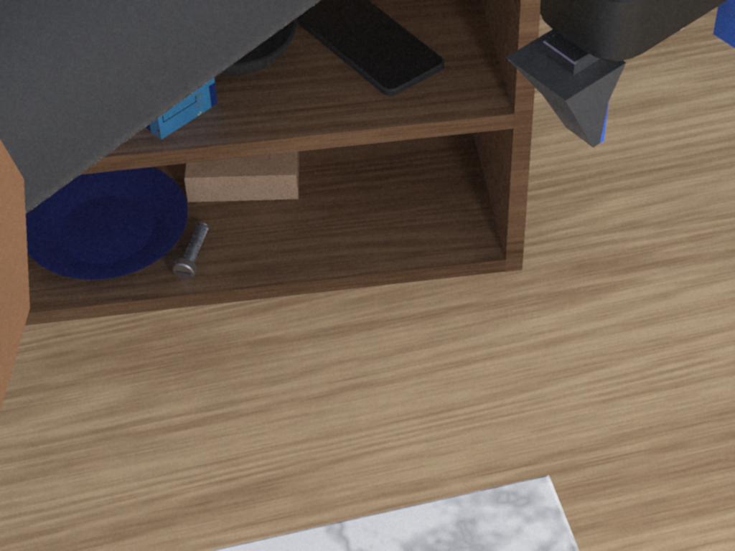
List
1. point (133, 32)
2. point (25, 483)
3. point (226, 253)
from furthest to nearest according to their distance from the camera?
point (226, 253), point (25, 483), point (133, 32)

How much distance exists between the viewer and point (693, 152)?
5.582ft

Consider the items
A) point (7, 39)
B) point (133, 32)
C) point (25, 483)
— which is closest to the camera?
point (7, 39)

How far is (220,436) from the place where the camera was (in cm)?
146.1

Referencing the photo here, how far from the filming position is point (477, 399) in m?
1.48

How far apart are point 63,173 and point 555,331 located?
1318 millimetres

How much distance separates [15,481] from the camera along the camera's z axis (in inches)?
56.42

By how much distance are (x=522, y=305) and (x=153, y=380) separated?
0.37m

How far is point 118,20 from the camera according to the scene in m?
0.23

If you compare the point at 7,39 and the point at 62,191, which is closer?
the point at 7,39

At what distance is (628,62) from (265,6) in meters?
1.58

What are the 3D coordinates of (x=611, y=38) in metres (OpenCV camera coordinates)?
(0.084, -0.081, 0.544)

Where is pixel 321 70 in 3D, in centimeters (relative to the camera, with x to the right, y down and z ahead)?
(-4.3, -19.1, 148.4)

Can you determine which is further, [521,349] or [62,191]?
[62,191]

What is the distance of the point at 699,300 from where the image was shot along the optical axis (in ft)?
5.12

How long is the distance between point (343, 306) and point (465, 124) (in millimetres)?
238

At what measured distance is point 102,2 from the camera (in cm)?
23.0

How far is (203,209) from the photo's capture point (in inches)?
64.42

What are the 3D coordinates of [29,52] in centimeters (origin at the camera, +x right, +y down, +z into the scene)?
(-4.7, -3.1, 22.0)

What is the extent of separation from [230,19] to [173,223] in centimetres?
135.5

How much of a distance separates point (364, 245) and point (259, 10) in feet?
4.36

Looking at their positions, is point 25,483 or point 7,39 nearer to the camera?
point 7,39

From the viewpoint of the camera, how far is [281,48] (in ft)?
4.77
